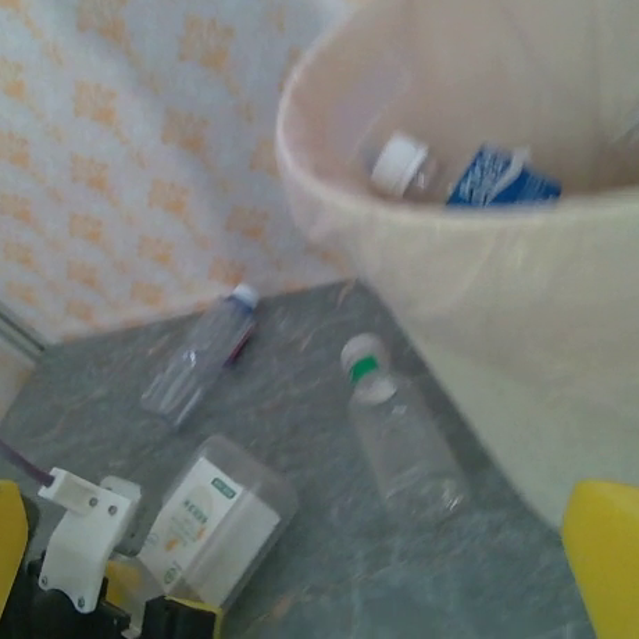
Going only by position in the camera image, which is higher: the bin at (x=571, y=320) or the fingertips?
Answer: the bin at (x=571, y=320)
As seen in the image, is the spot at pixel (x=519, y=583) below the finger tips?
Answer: yes
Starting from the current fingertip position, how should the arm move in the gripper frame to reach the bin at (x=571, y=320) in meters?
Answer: right: 0.076 m, up: 0.003 m, forward: 0.061 m
